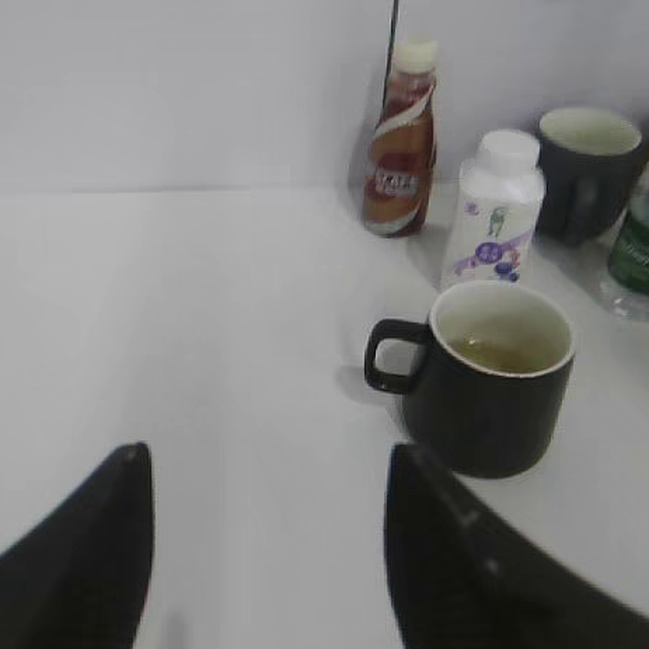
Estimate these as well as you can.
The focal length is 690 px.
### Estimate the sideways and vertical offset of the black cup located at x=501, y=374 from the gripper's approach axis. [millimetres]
You'd move 129 mm right and 92 mm down.

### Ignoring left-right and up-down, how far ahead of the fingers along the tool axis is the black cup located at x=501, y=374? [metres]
Around 0.230 m to go.

